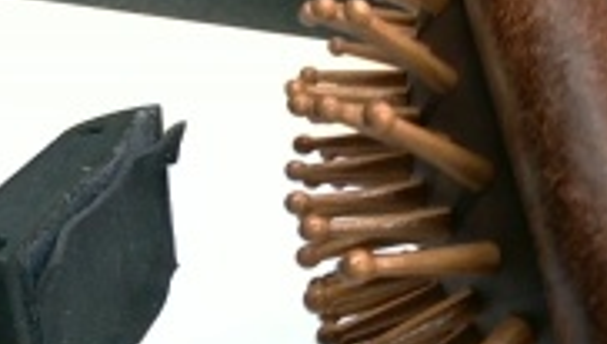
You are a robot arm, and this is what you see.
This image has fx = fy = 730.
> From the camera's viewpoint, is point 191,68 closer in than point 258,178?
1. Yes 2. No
2. No
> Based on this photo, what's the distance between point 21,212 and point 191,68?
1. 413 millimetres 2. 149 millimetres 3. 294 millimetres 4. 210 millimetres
3. 294 millimetres
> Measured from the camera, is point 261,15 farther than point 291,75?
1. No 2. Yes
2. Yes
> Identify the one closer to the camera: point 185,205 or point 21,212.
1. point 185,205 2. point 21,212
2. point 21,212
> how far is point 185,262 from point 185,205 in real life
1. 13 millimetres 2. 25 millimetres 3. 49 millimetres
2. 25 millimetres
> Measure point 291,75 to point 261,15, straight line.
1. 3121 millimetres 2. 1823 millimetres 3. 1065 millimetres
3. 1065 millimetres
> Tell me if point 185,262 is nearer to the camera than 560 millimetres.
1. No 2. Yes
2. Yes
